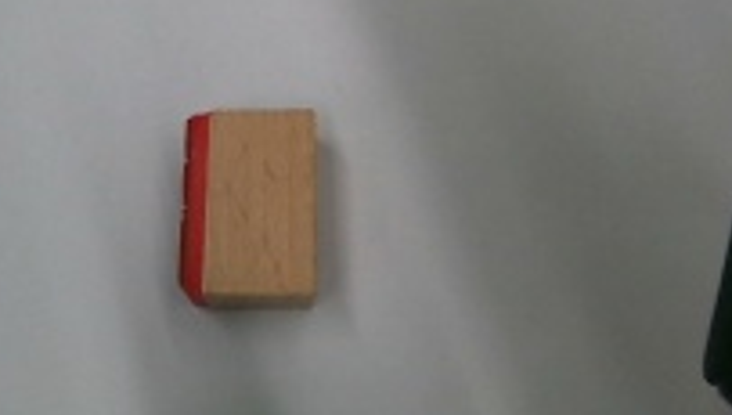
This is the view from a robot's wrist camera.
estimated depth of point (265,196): 144mm
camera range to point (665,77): 175mm
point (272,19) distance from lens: 170mm
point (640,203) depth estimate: 167mm
